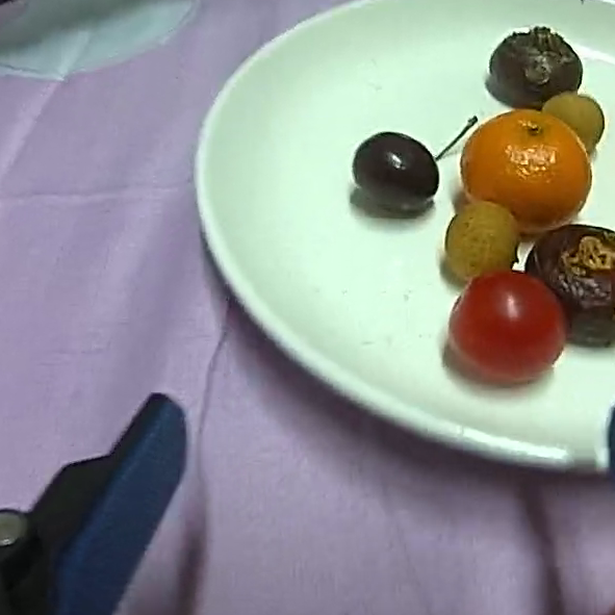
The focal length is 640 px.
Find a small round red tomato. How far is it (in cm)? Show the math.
Position in the image: (507, 326)
Edge pixels: (449, 327), (565, 327)
Size in pixels = 565 - 449 = 116 px
Real size ~ 3.2 cm
Depth = focal length * real size / size in pixels = 640 * 3.2 / 116 = 17.7 cm
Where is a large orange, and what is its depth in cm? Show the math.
Position in the image: (524, 162)
Edge pixels: (473, 133), (584, 201)
Size in pixels = sqrt((584 - 473)**2 + (201 - 133)**2) = 130 px
Real size ~ 4.4 cm
Depth = focal length * real size / size in pixels = 640 * 4.4 / 130 = 21.7 cm
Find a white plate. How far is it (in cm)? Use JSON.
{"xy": [351, 288], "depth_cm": 20.4}
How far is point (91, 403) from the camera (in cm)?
17.7
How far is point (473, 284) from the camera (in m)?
0.171
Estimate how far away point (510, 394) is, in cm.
17.5
